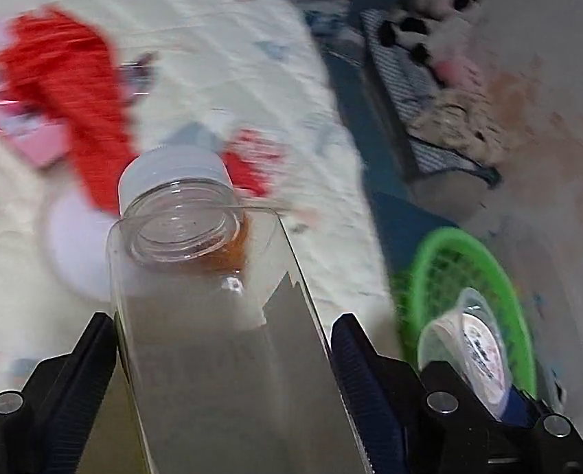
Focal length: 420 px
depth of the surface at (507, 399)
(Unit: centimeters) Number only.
20.1
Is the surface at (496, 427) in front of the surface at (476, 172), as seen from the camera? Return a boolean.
True
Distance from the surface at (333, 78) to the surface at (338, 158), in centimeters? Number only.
92.7
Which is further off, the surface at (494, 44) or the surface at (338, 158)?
surface at (494, 44)
